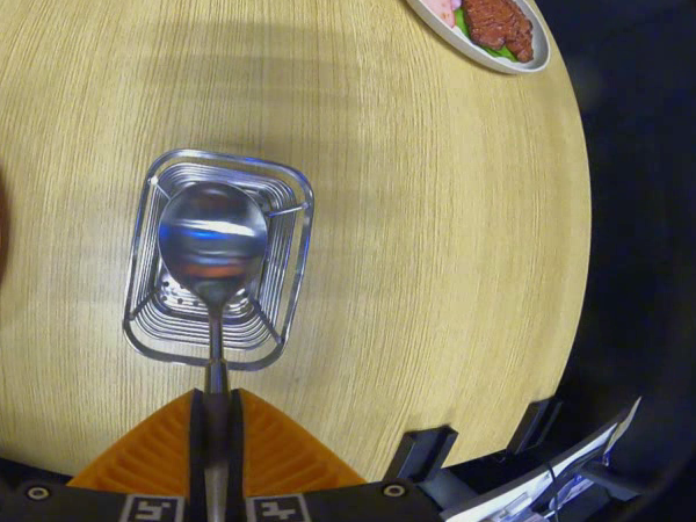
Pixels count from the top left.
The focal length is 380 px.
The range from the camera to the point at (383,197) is 28cm.
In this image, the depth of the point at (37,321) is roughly 20cm.
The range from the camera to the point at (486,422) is 34cm.
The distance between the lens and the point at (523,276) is 33cm.
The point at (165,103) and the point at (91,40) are 10cm apart.
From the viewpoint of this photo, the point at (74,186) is 20cm away.
